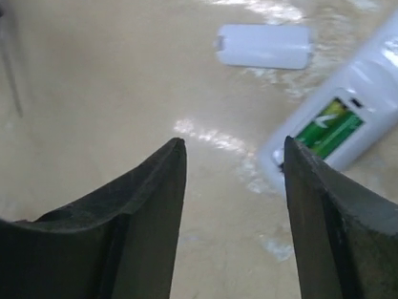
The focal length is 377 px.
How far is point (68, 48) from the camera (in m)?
0.31
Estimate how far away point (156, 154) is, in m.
0.12
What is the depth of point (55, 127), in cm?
31.6
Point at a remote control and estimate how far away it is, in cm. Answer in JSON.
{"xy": [380, 83], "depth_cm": 20.4}
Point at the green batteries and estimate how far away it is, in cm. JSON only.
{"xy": [332, 125], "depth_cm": 21.4}
